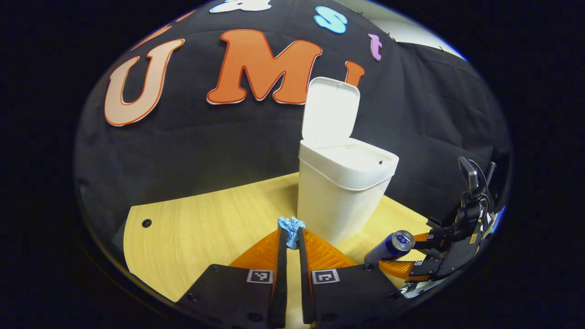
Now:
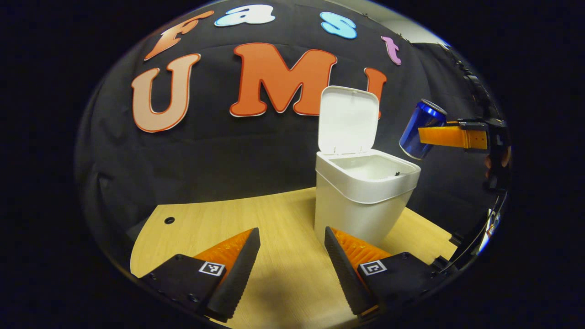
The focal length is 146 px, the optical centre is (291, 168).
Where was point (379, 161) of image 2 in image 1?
[358, 150]
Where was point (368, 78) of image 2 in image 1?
[347, 71]
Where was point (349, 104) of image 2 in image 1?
[333, 96]
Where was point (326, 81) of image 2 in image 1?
[308, 71]
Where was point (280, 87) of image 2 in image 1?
[262, 74]
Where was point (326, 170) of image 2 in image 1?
[311, 158]
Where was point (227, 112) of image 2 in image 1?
[204, 99]
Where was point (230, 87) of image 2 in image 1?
[209, 73]
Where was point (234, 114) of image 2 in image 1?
[211, 101]
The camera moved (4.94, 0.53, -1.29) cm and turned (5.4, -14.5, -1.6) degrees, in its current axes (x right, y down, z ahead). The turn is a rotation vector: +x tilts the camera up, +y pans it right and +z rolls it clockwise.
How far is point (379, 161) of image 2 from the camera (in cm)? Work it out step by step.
Same point in image 1: (358, 150)
Lens distortion: too large to triangulate
Depth ~ 35.9 cm
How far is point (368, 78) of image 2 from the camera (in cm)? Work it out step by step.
Same point in image 1: (347, 71)
Lens distortion: too large to triangulate
Depth ~ 47.2 cm
